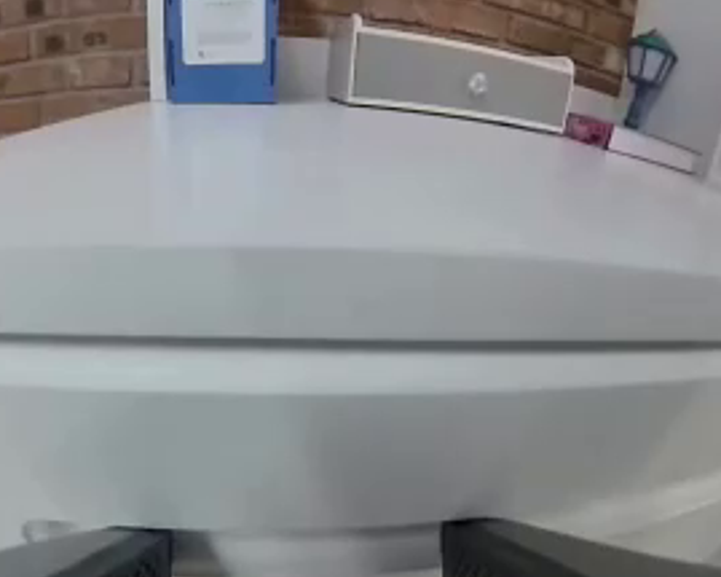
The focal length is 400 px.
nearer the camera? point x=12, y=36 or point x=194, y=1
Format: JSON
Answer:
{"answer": "point x=194, y=1"}
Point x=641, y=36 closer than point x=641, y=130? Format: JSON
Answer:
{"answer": true}
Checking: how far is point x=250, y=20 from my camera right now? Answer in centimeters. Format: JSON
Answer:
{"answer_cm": 26.6}
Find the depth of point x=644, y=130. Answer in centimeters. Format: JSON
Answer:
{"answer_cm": 59.0}
